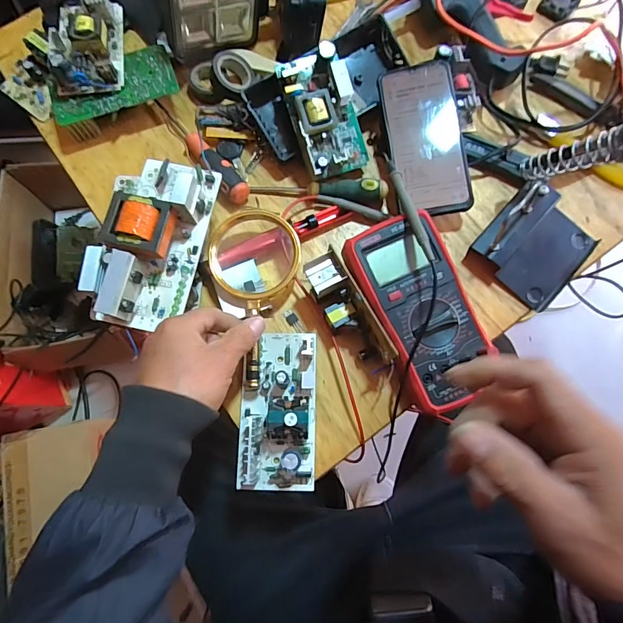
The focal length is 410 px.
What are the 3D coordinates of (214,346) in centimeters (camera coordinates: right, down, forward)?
(-7.6, 2.7, 32.2)

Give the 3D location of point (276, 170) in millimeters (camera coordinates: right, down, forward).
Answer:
(-40, -159, 463)

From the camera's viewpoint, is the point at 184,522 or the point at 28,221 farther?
the point at 28,221

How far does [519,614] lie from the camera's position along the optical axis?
35.1cm

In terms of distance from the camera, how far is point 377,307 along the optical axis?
0.378 m

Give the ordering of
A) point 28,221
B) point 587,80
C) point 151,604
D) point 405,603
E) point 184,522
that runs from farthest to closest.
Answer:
point 28,221 → point 587,80 → point 405,603 → point 184,522 → point 151,604

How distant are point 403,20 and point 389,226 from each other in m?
0.310

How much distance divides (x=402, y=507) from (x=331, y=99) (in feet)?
1.587

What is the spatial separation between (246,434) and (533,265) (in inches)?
13.41

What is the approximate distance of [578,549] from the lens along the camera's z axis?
0.642 ft

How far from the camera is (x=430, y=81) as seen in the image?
43.4 cm

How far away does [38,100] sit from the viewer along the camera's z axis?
0.480 meters

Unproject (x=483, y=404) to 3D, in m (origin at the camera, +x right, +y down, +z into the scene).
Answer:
(0.106, 0.057, 0.252)

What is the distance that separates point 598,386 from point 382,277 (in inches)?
33.68

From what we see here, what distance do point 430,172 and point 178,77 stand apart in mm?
314

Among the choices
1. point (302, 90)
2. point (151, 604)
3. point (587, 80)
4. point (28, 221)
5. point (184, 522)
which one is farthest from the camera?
point (28, 221)

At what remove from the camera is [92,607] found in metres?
0.233

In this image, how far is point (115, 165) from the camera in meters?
0.468

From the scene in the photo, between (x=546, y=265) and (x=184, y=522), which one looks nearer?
(x=184, y=522)

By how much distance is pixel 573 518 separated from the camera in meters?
0.196

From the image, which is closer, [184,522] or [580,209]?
[184,522]

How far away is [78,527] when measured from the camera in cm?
23.9

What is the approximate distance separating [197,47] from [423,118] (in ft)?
0.930
